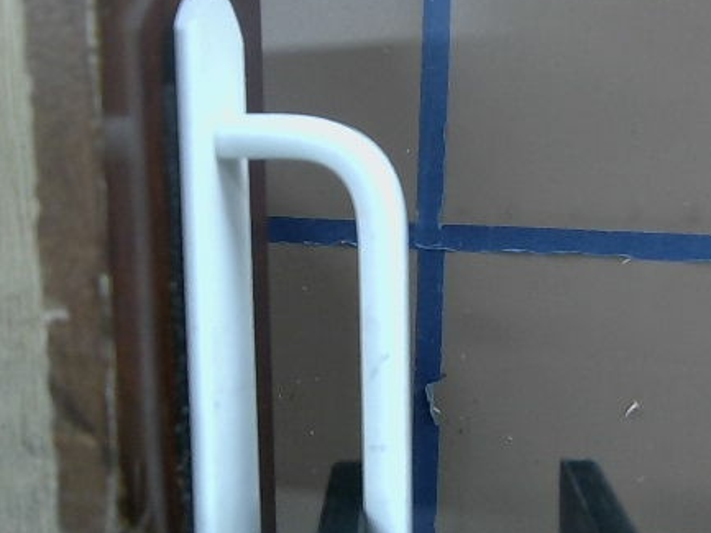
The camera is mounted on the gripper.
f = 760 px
Prompt: Estimate the real-world distance between point (527, 314) and point (166, 105). Roughly is fine. Answer in a sentence.
Response: My estimate is 18 cm.

Prompt: Determine the distance from point (123, 289) to point (120, 227). Roughly is fine. Answer in a sentence.
Response: My estimate is 1 cm.

Prompt: Please tell me the depth of point (120, 227) as seen from the camera. Roughly is fine. Answer in a sentence.
Response: That's 11 cm.

Prompt: Tell me if point (585, 351) is farther away than point (123, 289).
Response: yep

Prompt: which one is more distant point (166, 105) or point (286, 7)
Tell me briefly.
Response: Probably point (286, 7).

Prompt: Give me the range from the camera to point (38, 100). Roughly is fine. Tell me briefly.
Response: Roughly 11 cm.

Prompt: What depth would a depth sensor at the camera report for point (527, 314)? Roughly is fine. Answer in a sentence.
Response: It's about 27 cm away.

Prompt: I want to know how far point (286, 7) is from point (585, 351). Roughly is fine. Tell me briefly.
Response: Around 17 cm.

